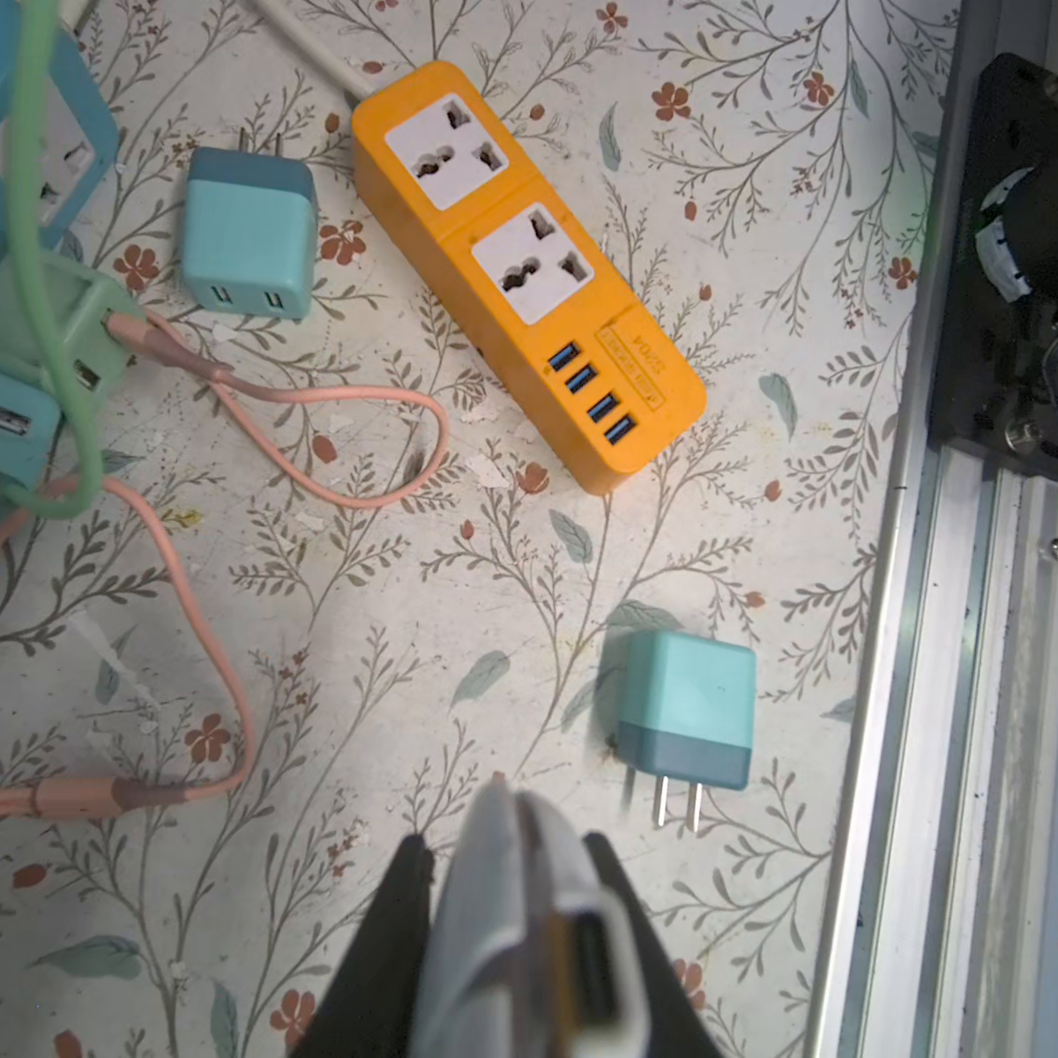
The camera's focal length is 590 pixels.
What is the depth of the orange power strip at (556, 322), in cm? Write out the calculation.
Physical span ≈ 15.8 cm
Edge pixels: (379, 90), (657, 454)
Span in the image = √((657 − 379)² + (454 − 90)²) = 458 px
Depth = focal length × physical span / span in the image = 590 × 15.8 / 458 = 20.4 cm
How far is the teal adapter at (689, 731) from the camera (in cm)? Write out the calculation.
Physical span ≈ 4.5 cm
Edge pixels: (618, 725), (752, 737)
Span in the image = √((752 − 618)² + (737 − 725)²) = 135 px
Depth = focal length × physical span / span in the image = 590 × 4.5 / 135 = 19.7 cm
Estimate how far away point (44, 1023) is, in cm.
18.0
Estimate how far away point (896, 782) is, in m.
0.237
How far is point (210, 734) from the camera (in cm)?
20.0
